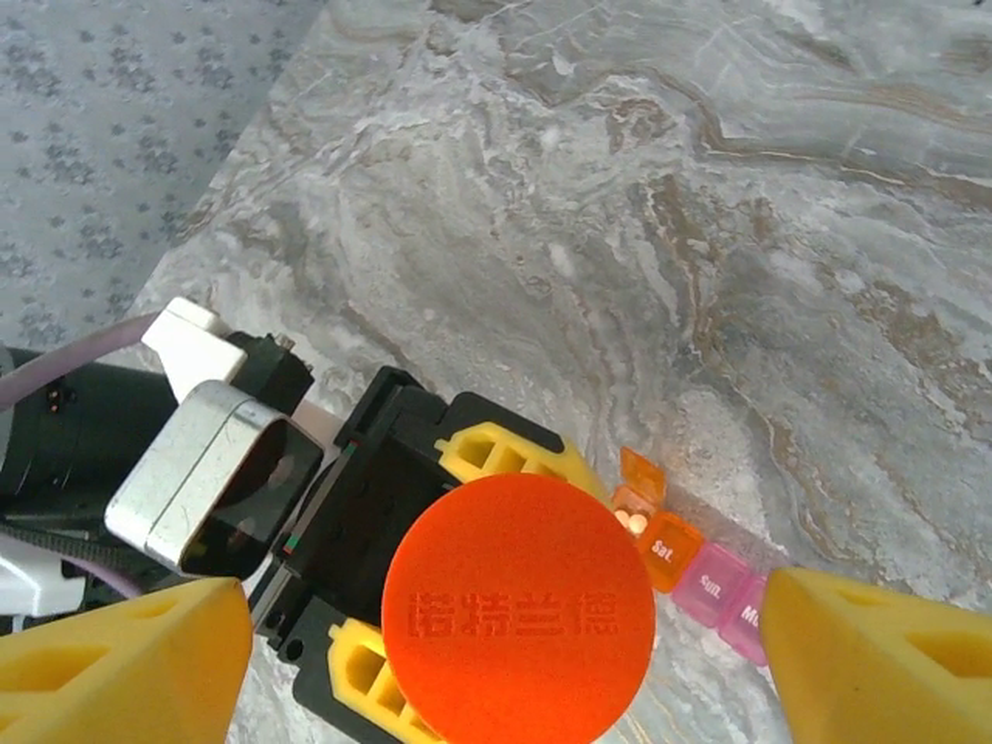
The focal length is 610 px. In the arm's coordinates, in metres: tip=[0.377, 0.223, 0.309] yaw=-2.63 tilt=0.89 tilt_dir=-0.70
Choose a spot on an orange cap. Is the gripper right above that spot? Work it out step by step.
Orange cap: at (518, 600)
Where the gripper would land: (537, 602)
Gap right in the image ≈ -0.003 m
Gap up in the image ≈ 0.001 m
Image right, in the arm's axes = (cos(yaw), sin(yaw)) = (cos(-2.63), sin(-2.63)) = (-0.872, -0.490)
Image up, in the arm's axes = (-sin(yaw), cos(yaw)) = (0.490, -0.872)
Move = gap right × image right + gap up × image up = -0.003 × (-0.872, -0.490) + 0.001 × (0.490, -0.872) = (0.003, 0.001) m
Goal = tip + move = (0.377, 0.223) + (0.003, 0.001) = (0.380, 0.224) m
Distance to move = √(0.003² + 0.001²) = 0.003 m
Lined up (within 0.02 m)? 0.003 < 0.02, so yes
